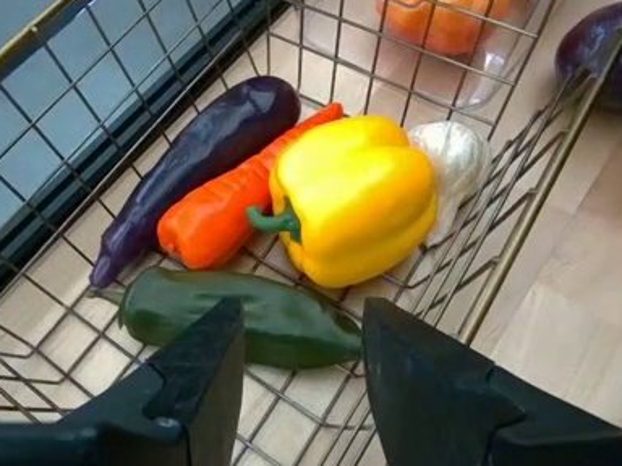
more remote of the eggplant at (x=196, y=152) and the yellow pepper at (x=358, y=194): the eggplant
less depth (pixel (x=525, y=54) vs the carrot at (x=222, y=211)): the carrot at (x=222, y=211)
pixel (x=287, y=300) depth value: 0.26 metres
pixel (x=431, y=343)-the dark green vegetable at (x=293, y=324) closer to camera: pixel (x=431, y=343)
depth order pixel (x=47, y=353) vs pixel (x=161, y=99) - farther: pixel (x=161, y=99)
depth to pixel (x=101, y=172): 0.32 metres
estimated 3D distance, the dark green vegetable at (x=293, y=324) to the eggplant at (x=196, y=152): 0.11 metres
